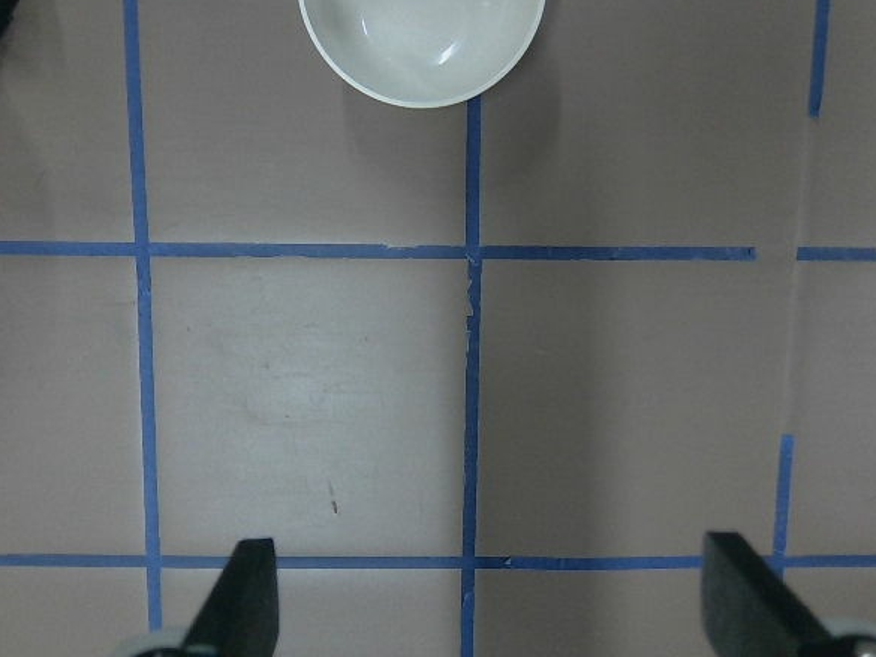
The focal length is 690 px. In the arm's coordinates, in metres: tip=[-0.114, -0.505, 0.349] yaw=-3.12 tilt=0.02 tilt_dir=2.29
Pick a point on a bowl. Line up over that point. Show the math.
Bowl: at (421, 21)
Spot straight below the gripper: (442, 321)
Offset right in the picture ~ -0.014 m
Offset up in the picture ~ 0.214 m
Picture right, in the arm's axes = (cos(yaw), sin(yaw)) = (cos(-3.12), sin(-3.12)) = (-1.000, -0.022)
Picture up, in the arm's axes = (-sin(yaw), cos(yaw)) = (0.022, -1.000)
Move = offset right * picture right + offset up * picture up = -0.014 * (-1.000, -0.022) + 0.214 * (0.022, -1.000) = (0.019, -0.214) m
Goal = tip + move = (-0.114, -0.505) + (0.019, -0.214) = (-0.095, -0.719) m
Distance to move = sqrt(0.019**2 + (-0.214)**2) = 0.215 m
Lined up before the move (within 0.02 m)? 0.215 >= 0.02, so no
